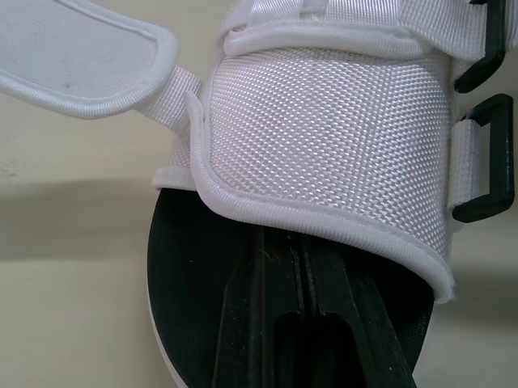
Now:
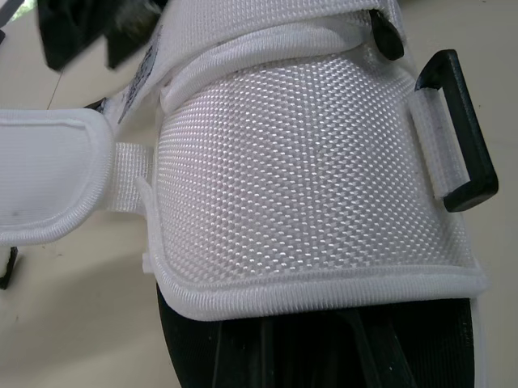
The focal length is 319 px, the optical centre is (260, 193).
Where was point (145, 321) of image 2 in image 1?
[106, 257]
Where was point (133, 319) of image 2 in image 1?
[94, 254]
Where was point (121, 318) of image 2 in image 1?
[80, 251]
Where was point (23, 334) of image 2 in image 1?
out of view
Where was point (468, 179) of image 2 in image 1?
on the gripper
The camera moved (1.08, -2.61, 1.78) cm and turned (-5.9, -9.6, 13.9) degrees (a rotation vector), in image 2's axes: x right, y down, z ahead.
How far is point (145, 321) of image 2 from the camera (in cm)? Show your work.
Same point in image 1: (106, 257)
Lens distortion: small
Without the rotation = (106, 257) rotated by (5.9, 9.6, -13.9) degrees = (183, 247)
Shift in y = 247 - 321 = -74 px
Pixels from centre = 247 - 193 = 54 px
Depth = (focal length · move down - pixels from centre · move ahead) / shift = (319 · (-2.61) - 54 · 1.78) / (-74) = (-832.59 - 96.12) / (-74) = -928.71 / (-74) = 12.6 cm
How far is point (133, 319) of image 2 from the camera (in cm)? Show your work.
Same point in image 1: (94, 254)
Lens distortion: small
Without the rotation = (94, 254) rotated by (5.9, 9.6, -13.9) degrees = (173, 247)
Shift in y = 247 - 319 = -72 px
Pixels from centre = 247 - 193 = 54 px
Depth = (focal length · move down - pixels from centre · move ahead) / shift = (319 · (-2.61) - 54 · 1.78) / (-72) = (-832.59 - 96.12) / (-72) = -928.71 / (-72) = 12.9 cm
